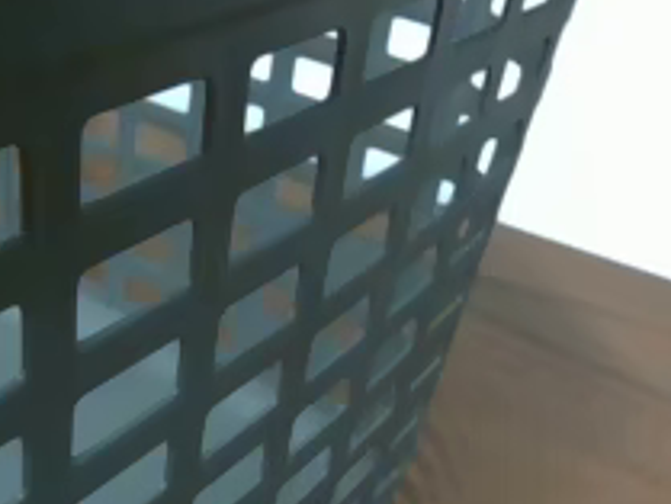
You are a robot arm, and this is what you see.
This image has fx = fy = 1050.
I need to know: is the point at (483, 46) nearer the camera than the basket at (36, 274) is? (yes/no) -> no
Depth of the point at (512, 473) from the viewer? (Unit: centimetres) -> approximately 45.8 centimetres
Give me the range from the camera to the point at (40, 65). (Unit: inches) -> approximately 4.6 inches
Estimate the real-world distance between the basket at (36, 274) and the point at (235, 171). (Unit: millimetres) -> approximately 42 millimetres
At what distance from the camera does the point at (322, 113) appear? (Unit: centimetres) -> approximately 18.1 centimetres
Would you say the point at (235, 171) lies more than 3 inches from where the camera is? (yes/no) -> yes
